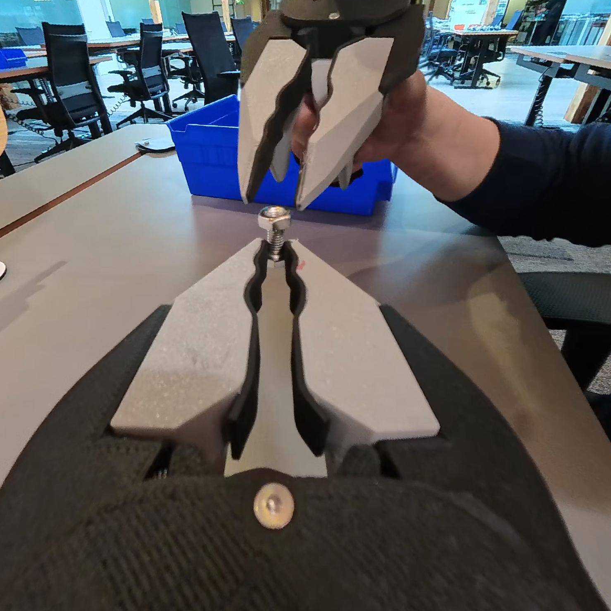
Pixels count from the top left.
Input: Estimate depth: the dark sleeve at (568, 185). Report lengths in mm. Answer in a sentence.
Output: The dark sleeve at (568, 185) sits 326 millimeters from the camera.
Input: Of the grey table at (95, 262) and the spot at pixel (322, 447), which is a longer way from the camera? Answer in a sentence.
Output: Comparing the spot at pixel (322, 447) and the grey table at (95, 262), the more distant object is the grey table at (95, 262).
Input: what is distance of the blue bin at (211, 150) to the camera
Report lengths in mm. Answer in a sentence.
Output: Measured from the camera, the blue bin at (211, 150) is 408 millimeters away.
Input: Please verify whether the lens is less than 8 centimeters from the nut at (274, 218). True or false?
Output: False.
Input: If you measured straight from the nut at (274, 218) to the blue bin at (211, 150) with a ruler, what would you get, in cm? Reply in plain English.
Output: Straight-line distance, the nut at (274, 218) to the blue bin at (211, 150): 33.6 centimeters.
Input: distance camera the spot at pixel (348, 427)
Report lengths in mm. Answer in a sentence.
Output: From where the picture was taken, the spot at pixel (348, 427) is about 69 millimeters away.
